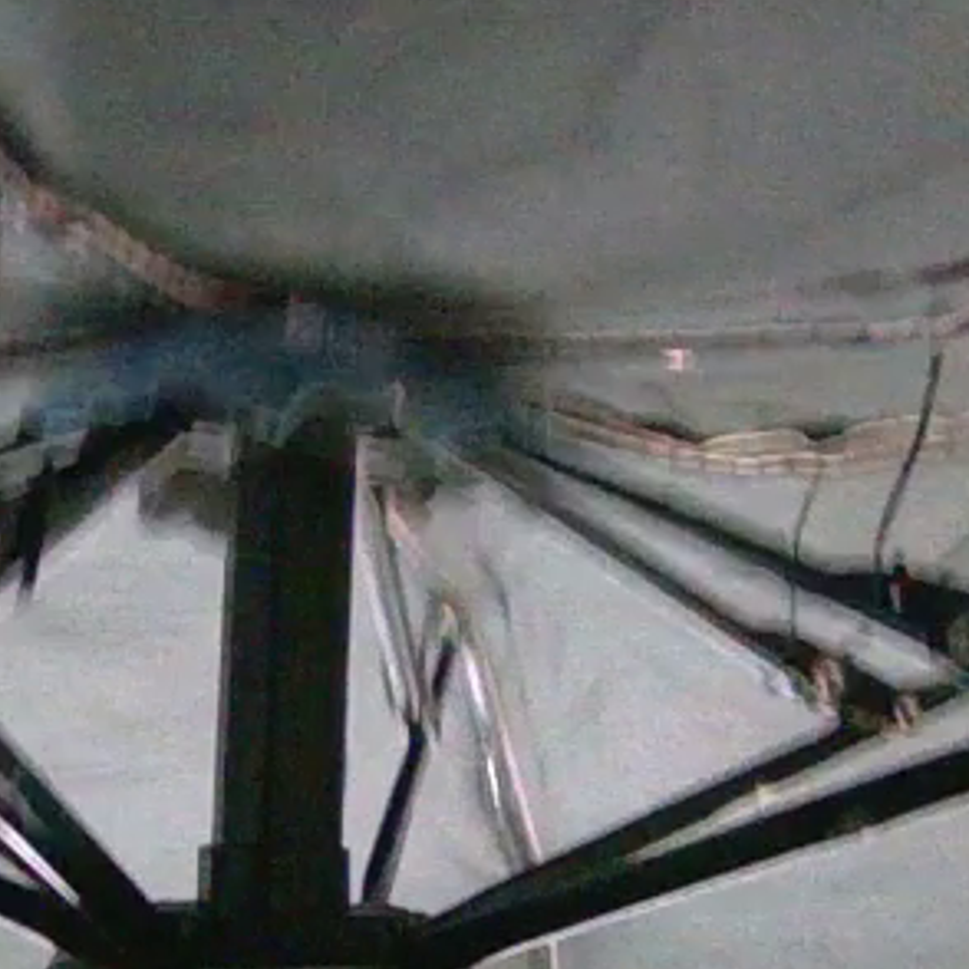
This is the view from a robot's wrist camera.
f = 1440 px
What is the longest dimension of the thin black shaft at (291, 538)? Round it.
Answer:
4 cm
How wide is the thin black shaft at (291, 538) where the fingers would close on it? Round it.
Answer:
1 cm
distance from the thin black shaft at (291, 538) to the canopy at (766, 77)? Round it.
Answer:
6 cm
